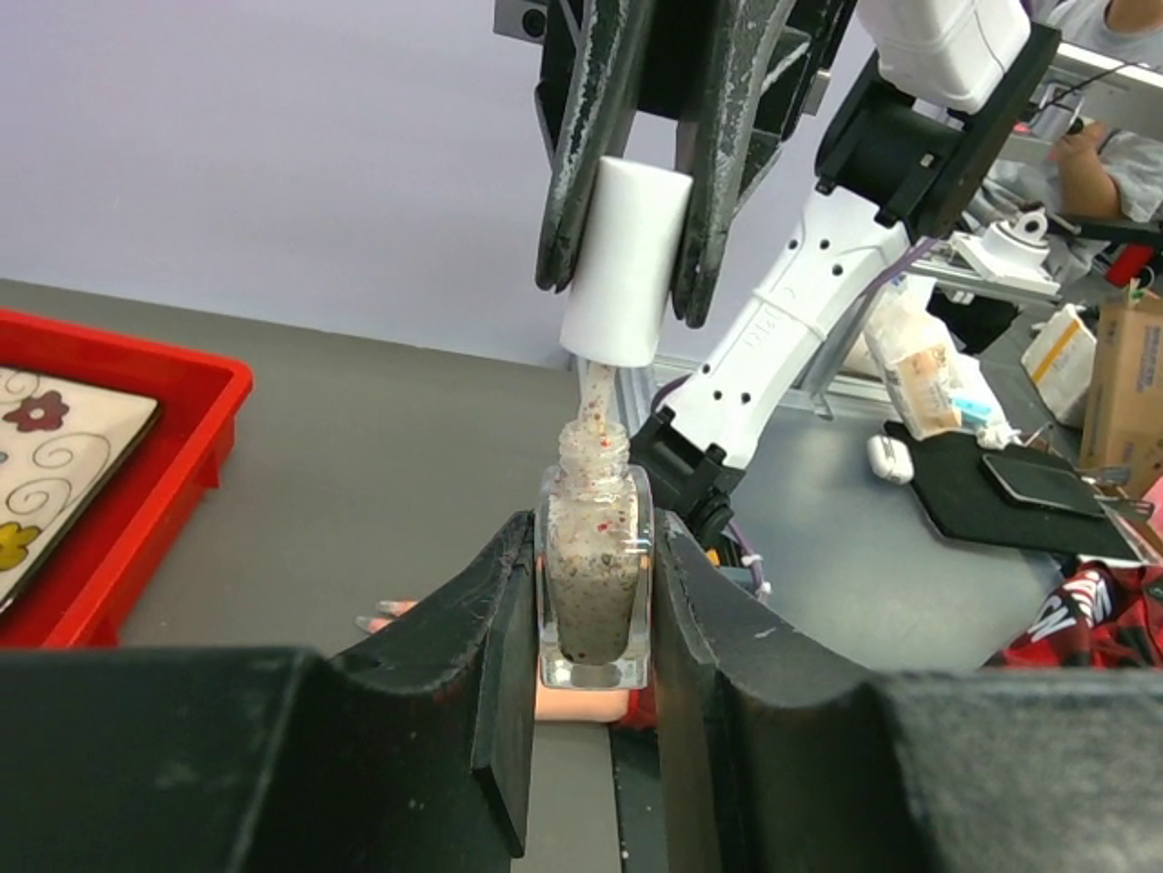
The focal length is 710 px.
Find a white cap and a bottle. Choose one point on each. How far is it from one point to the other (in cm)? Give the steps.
White cap: pixel (620, 291), depth ≈ 10.9 cm
Bottle: pixel (595, 513), depth ≈ 12.4 cm
Offset in the image plane ≈ 3.6 cm
Depth offset = 12.4 - 10.9 = 1.5 cm
Distance = sqrt(offset in the image plane^2 + depth offset^2) = sqrt(3.6^2 + 1.5^2) = 3.9 cm
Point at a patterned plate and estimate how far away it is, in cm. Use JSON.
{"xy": [66, 431], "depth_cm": 51.9}
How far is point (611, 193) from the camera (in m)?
0.105
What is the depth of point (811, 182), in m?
0.722
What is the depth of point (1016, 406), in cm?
276.3
